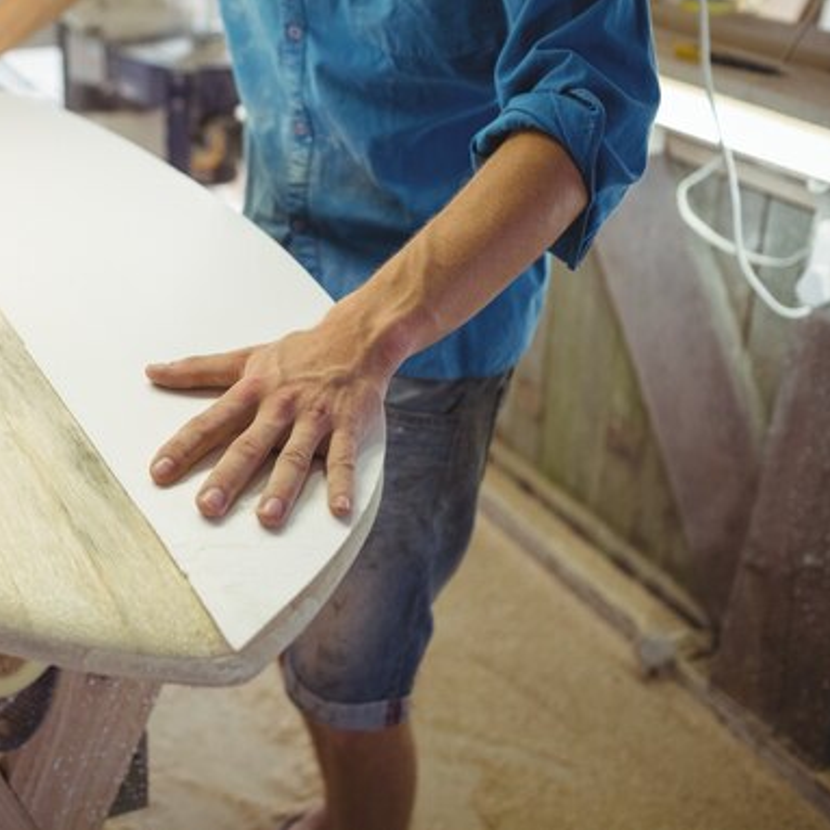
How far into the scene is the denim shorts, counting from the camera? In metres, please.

2.20 meters

